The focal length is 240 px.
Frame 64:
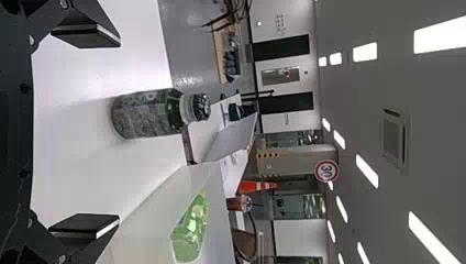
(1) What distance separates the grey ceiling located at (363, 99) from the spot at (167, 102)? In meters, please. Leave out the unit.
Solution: 5.30
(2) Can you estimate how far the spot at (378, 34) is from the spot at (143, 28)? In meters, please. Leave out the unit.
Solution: 4.54
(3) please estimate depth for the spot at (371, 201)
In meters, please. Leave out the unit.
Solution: 4.85
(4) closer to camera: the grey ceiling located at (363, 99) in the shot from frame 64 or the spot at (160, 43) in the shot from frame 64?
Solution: spot at (160, 43) in the shot from frame 64
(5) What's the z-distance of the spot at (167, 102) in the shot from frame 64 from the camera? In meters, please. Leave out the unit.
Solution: 0.31
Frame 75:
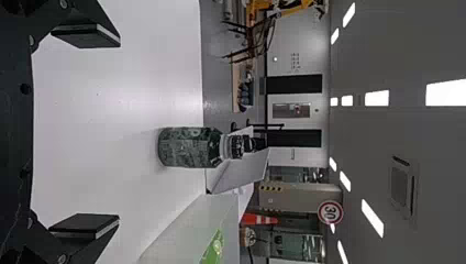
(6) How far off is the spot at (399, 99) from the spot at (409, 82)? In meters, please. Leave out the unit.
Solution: 0.35
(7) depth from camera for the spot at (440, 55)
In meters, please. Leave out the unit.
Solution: 2.82
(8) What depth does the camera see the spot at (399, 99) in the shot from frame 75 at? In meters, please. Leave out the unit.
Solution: 3.71
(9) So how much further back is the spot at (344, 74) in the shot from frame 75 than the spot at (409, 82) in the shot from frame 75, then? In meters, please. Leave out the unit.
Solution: 3.48
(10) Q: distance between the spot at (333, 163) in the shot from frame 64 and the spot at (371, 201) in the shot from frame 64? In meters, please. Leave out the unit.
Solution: 1.30
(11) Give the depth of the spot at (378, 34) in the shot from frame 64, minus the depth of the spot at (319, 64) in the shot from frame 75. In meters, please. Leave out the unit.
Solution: -5.30
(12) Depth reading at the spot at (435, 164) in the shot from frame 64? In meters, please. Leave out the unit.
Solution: 2.77
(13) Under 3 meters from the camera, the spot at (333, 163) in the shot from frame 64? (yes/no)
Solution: no
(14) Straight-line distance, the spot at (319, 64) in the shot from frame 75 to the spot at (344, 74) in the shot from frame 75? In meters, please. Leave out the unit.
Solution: 2.46
